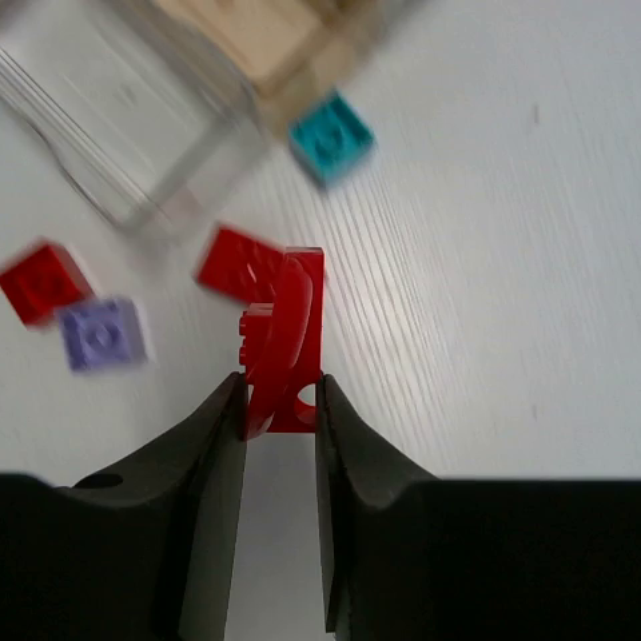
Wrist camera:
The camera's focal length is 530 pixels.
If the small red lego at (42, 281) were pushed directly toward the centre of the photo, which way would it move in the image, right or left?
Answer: right
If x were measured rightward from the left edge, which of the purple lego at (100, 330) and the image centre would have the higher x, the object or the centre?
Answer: the centre
